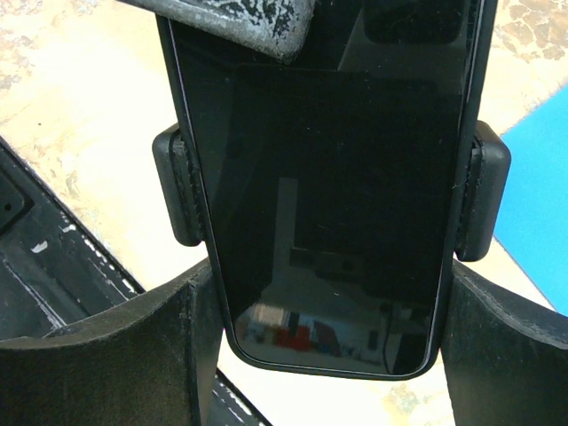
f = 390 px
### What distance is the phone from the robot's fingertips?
~6.6 centimeters.

